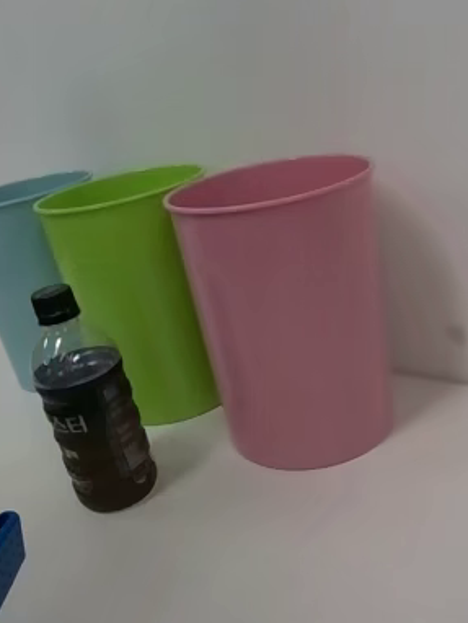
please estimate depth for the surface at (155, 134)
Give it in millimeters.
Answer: 701 millimetres
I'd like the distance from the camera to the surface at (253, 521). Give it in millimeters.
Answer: 470 millimetres
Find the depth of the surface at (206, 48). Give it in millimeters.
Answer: 618 millimetres
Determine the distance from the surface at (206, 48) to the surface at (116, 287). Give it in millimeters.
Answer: 245 millimetres
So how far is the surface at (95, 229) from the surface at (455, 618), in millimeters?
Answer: 399 millimetres
